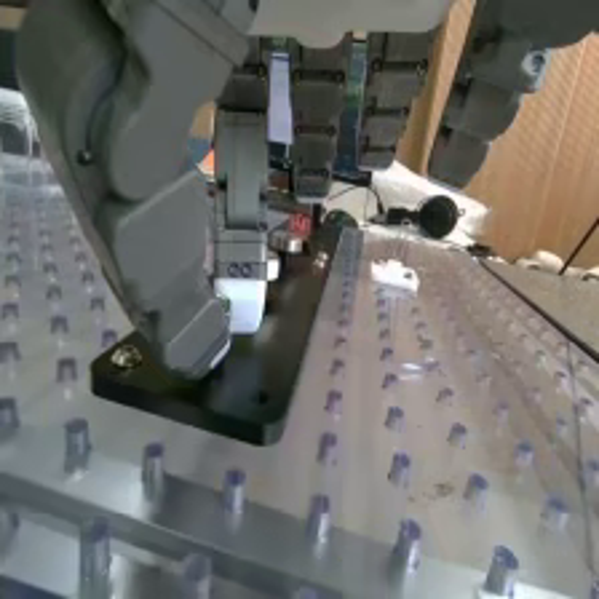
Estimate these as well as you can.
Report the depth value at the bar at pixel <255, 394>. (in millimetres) 127 mm, roughly.
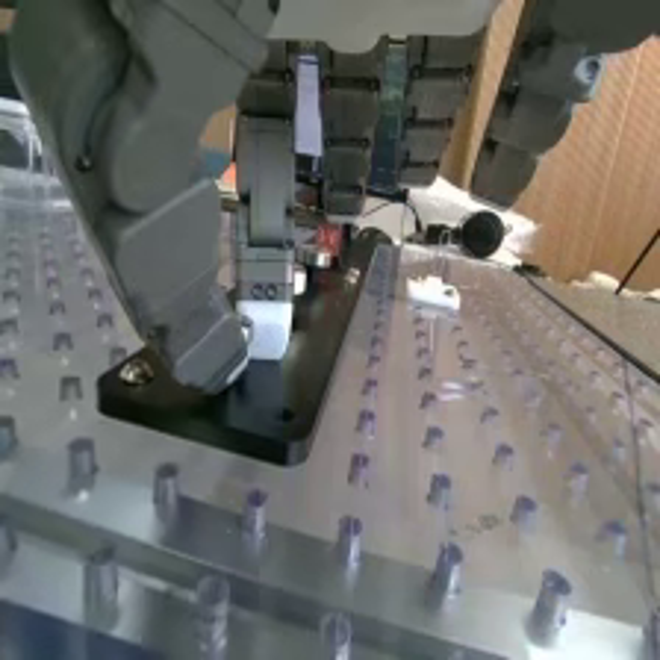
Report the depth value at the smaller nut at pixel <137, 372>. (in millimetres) 131 mm, roughly.
